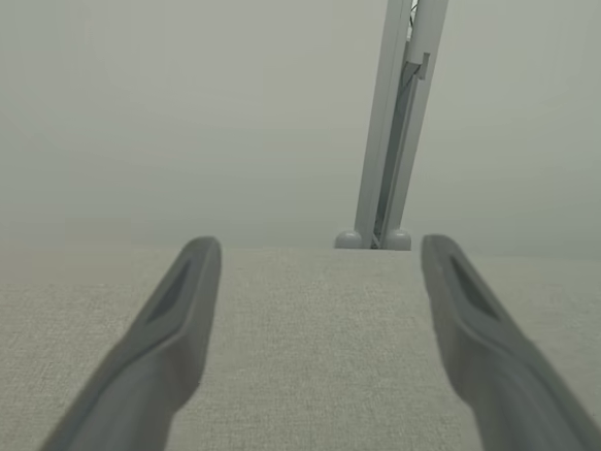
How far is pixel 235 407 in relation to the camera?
275mm

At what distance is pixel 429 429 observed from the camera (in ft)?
0.875

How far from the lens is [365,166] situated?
0.717m

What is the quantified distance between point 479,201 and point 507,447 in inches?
28.97

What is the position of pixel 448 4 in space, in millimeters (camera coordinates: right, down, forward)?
(190, -282, 624)

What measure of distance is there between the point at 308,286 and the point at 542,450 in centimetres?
33.6

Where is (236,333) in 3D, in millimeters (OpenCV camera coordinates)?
(-41, 70, 333)

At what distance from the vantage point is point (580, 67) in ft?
2.170

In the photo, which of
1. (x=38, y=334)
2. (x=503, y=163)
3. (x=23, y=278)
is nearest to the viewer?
(x=38, y=334)

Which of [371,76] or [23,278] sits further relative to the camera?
[371,76]

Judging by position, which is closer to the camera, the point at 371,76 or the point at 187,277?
the point at 187,277

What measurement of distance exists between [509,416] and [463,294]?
0.95 inches

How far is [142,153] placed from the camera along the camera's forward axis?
698 mm

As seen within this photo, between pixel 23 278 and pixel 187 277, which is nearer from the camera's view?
pixel 187 277

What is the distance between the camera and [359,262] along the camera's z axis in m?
0.438

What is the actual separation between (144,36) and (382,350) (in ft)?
1.643

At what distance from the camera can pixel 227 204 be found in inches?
29.04

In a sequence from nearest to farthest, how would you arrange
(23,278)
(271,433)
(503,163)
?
(271,433)
(23,278)
(503,163)

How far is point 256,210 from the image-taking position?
29.28 inches

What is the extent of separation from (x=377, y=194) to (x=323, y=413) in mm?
500

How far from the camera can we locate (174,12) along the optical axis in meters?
0.615

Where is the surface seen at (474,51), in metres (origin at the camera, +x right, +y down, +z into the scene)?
(0.232, -0.232, 0.651)

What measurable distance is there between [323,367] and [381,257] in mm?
165
